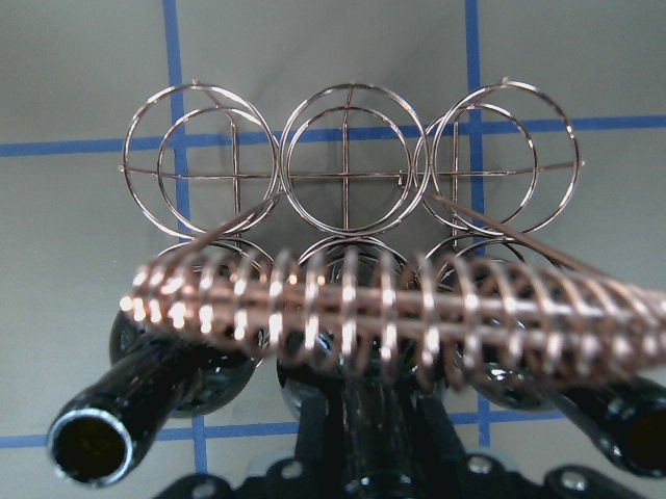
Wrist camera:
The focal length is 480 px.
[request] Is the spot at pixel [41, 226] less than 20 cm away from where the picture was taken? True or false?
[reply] false
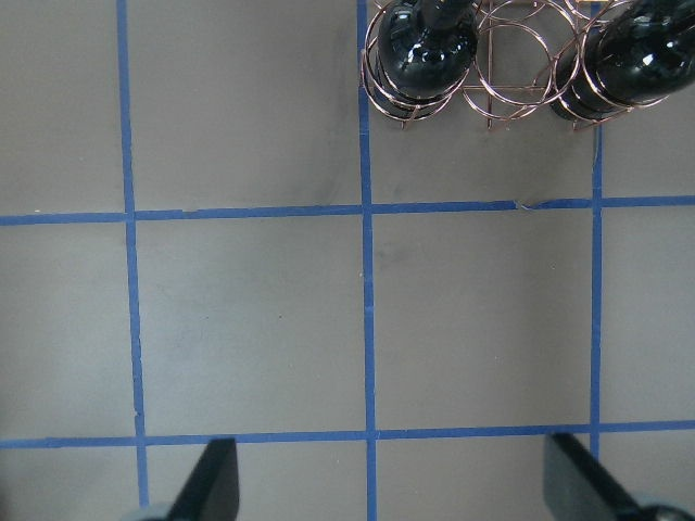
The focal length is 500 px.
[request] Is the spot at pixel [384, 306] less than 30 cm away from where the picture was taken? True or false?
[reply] false
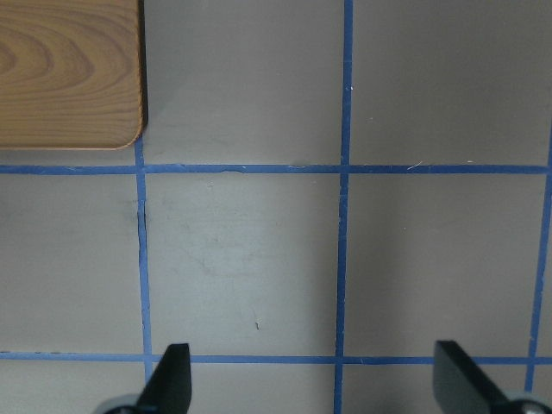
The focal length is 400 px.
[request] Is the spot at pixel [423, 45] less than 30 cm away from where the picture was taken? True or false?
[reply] false
